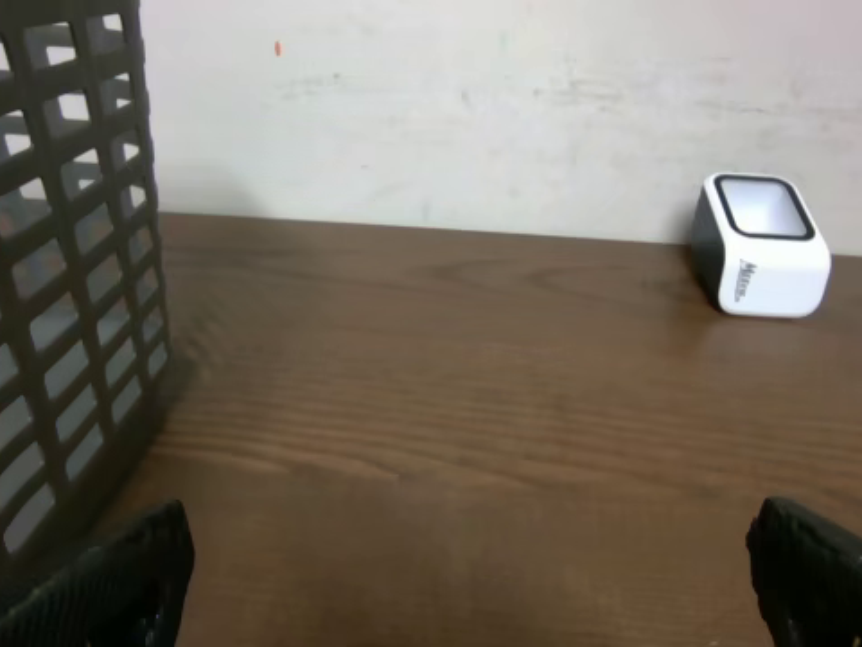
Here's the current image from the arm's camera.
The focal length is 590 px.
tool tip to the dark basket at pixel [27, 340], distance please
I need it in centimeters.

20.0 centimeters

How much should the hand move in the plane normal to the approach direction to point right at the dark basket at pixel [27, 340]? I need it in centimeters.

left 16.1 centimeters / down 2.6 centimeters

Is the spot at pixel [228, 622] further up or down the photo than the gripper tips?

down

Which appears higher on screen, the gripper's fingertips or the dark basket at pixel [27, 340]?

the dark basket at pixel [27, 340]

